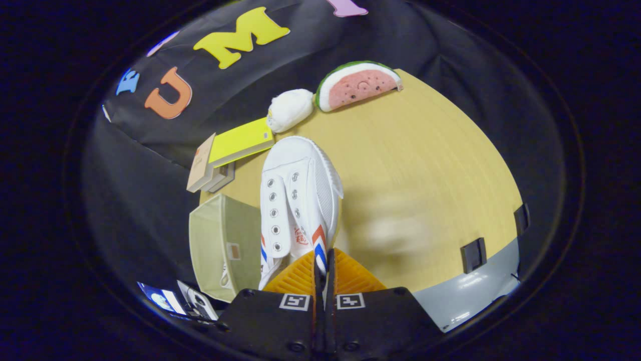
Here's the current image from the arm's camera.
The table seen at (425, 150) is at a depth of 31.4cm.
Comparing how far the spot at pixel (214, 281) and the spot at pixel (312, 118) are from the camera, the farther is the spot at pixel (312, 118).
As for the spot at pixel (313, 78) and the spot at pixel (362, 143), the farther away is the spot at pixel (313, 78).
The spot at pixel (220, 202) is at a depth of 28.6cm.
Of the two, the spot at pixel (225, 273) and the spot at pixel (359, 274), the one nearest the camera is the spot at pixel (359, 274).
